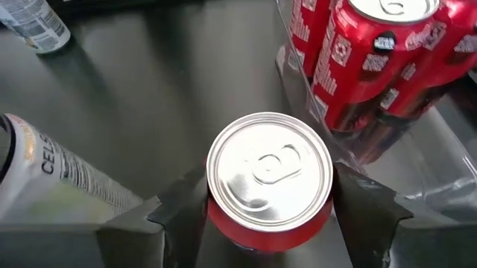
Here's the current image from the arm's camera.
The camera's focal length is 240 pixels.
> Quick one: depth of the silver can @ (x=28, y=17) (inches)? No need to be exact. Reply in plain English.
Looks like 12 inches.
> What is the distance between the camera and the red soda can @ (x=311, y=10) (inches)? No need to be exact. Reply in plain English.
I'd say 8 inches.
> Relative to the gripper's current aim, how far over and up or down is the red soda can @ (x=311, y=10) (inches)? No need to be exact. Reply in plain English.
Shift 2 inches to the right and 3 inches up.
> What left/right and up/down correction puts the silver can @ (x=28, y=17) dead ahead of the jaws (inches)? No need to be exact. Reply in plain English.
Shift it 11 inches to the left and 3 inches up.
